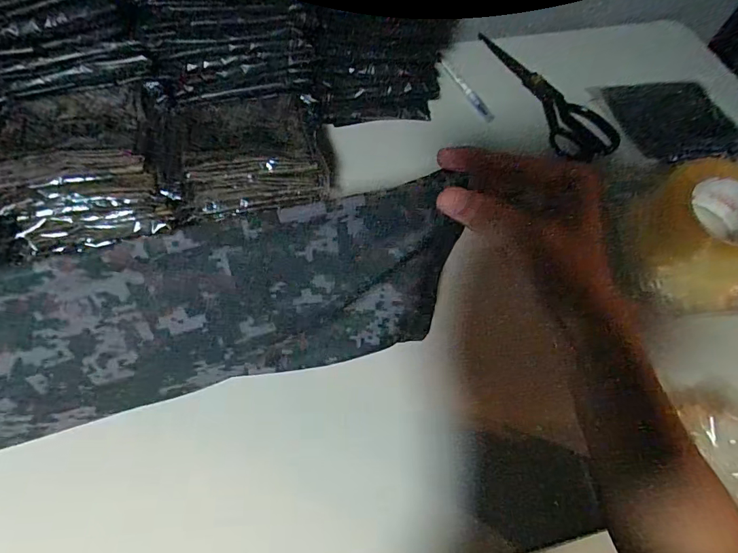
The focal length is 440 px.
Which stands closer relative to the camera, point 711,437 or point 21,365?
point 21,365

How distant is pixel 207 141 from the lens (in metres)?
0.41

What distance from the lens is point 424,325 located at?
362 millimetres

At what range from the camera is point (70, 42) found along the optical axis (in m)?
0.39

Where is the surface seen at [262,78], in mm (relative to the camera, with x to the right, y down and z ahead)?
(-108, -202, 450)

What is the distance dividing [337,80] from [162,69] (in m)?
0.17

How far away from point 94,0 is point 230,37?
0.11 metres

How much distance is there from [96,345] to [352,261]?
0.16 meters

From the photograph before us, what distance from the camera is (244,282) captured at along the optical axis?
27.1 centimetres

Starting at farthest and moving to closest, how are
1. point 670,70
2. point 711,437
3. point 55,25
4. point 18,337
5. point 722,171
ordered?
point 670,70 > point 722,171 > point 55,25 > point 711,437 > point 18,337

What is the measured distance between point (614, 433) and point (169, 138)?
456 mm

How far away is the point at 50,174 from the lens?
1.190 ft

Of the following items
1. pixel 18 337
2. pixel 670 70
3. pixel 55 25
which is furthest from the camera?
pixel 670 70

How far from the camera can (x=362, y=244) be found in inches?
10.95

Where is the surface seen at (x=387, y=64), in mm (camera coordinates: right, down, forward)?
(20, -233, 484)

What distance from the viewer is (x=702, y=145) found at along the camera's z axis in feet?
1.65

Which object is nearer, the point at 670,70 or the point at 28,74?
the point at 28,74

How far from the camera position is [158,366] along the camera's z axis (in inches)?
11.77

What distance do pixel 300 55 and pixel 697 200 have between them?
1.487 ft

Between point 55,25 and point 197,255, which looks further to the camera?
point 55,25

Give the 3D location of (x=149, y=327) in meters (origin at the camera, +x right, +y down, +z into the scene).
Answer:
(-0.135, 0.031, 0.271)

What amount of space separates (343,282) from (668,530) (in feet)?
0.93

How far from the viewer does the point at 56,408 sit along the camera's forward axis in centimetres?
29.4
